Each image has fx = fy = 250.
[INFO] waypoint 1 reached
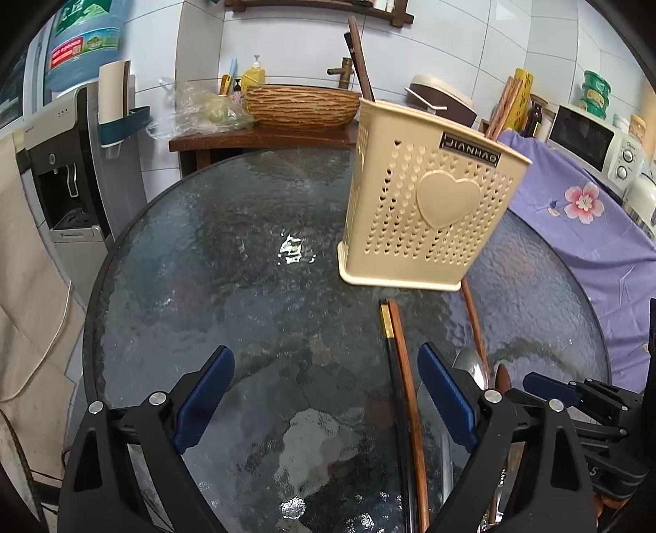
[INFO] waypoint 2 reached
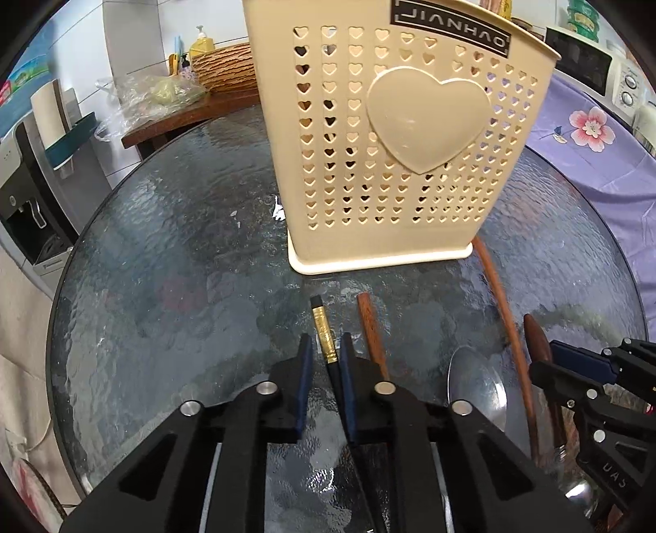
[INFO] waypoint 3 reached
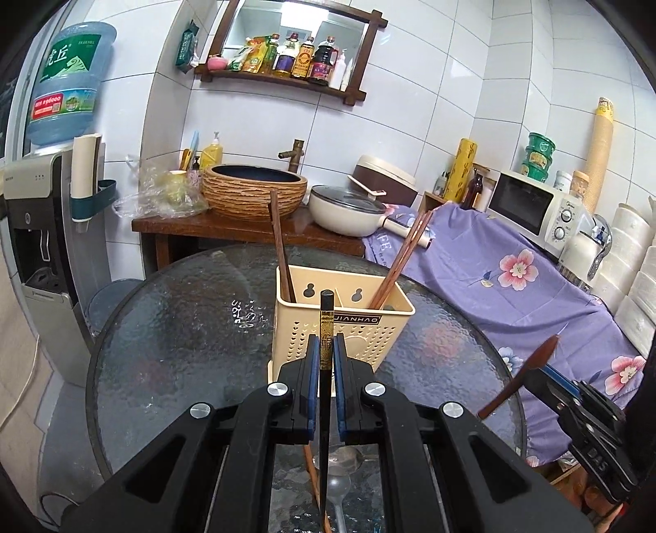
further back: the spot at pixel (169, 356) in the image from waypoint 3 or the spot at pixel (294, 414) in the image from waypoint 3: The spot at pixel (169, 356) in the image from waypoint 3.
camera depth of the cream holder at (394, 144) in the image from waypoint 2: 4 inches.
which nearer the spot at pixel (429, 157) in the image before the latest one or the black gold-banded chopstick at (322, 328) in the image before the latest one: The spot at pixel (429, 157) in the image before the latest one.
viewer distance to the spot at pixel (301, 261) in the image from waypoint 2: 6 inches.
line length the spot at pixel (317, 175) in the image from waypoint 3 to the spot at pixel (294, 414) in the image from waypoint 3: 47 inches.
